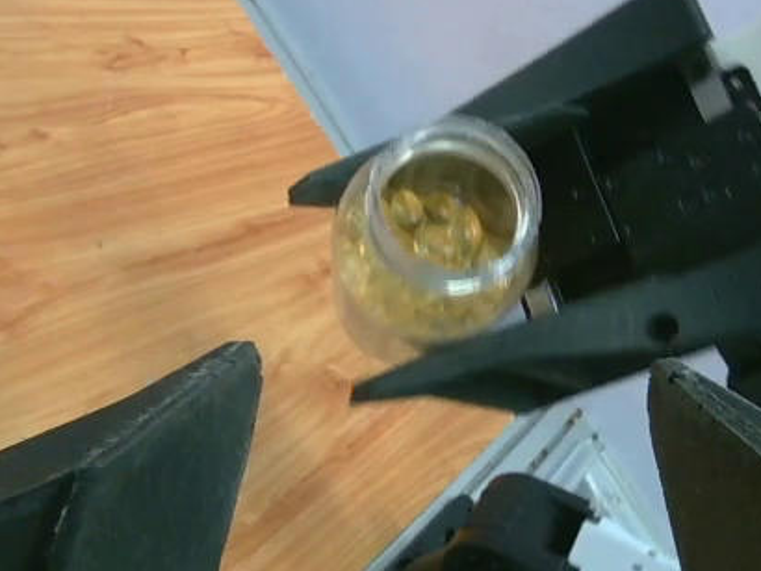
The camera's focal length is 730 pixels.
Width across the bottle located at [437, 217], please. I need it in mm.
approximately 49 millimetres
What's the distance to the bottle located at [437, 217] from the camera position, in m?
approximately 0.165 metres
